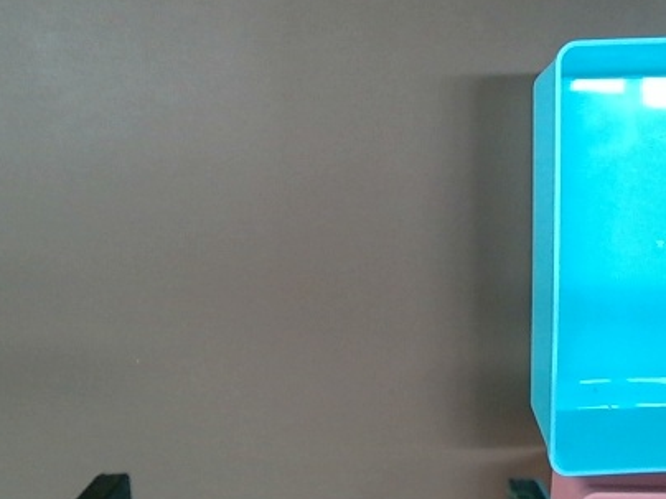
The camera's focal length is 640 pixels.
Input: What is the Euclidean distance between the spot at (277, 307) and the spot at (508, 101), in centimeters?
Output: 26.4 cm
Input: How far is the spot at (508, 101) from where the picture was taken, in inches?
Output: 20.7 in
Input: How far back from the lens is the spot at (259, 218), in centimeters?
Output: 55.3 cm
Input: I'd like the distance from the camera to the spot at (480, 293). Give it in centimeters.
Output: 55.2 cm
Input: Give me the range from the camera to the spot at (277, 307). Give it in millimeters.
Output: 564 mm
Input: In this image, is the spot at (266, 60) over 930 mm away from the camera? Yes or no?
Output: no
